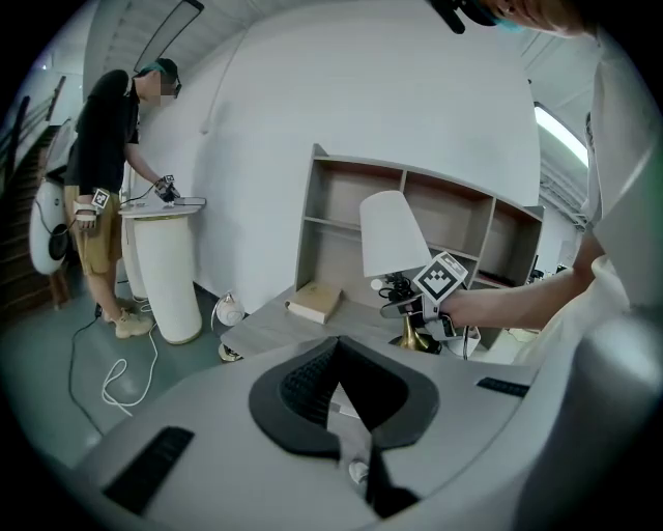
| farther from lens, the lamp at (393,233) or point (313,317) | point (313,317) |
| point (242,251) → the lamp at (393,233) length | 86.8 cm |
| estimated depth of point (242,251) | 86.3 cm |
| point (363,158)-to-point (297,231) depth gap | 16.6 cm |
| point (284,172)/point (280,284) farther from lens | point (280,284) |
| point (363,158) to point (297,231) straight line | 43.2 cm |
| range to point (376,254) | 32.6 cm |
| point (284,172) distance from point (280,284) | 57.9 cm |
